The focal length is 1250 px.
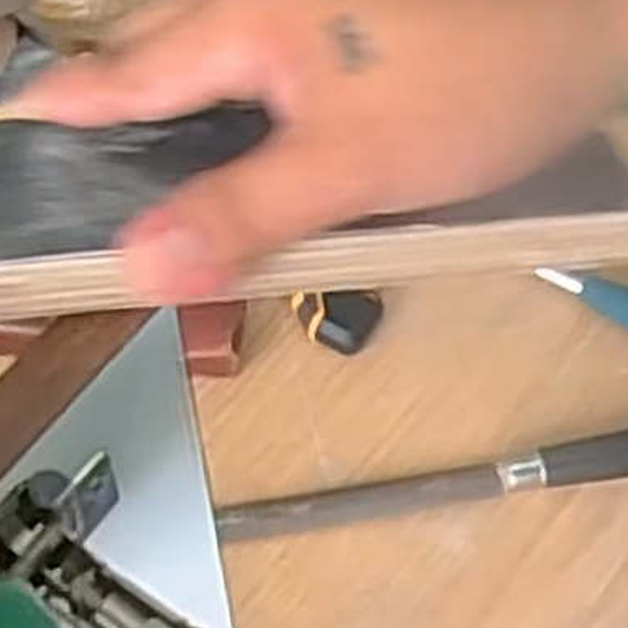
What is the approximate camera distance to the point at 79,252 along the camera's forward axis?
296 millimetres

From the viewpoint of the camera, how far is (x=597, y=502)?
0.66 meters

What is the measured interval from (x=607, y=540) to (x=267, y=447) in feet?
0.57

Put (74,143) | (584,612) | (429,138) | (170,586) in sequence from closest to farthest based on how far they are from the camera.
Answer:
1. (429,138)
2. (74,143)
3. (170,586)
4. (584,612)

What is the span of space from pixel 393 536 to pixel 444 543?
2.5cm

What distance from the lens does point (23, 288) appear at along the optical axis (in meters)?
0.30

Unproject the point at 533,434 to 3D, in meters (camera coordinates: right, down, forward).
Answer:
(0.114, 0.062, 0.686)

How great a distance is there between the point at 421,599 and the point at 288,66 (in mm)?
396

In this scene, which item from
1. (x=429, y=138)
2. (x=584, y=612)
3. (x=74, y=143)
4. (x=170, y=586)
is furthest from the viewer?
(x=584, y=612)

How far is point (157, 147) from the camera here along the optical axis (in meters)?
0.33

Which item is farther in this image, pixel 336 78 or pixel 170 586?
pixel 170 586

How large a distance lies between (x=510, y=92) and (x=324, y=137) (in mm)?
43

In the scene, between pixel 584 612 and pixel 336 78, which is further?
pixel 584 612

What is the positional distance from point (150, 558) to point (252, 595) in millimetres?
272

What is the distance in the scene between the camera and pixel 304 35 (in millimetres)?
285

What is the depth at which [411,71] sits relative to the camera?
0.28m

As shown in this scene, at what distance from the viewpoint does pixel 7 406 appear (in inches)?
11.61

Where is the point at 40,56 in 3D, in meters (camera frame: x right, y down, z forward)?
(-0.176, -0.166, 0.787)

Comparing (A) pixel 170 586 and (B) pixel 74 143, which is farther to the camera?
(A) pixel 170 586

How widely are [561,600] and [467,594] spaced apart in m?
0.04

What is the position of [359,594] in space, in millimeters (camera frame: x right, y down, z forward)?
(21, 135, 627)

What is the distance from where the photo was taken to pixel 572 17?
29.0 centimetres

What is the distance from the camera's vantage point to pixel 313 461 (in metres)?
0.67
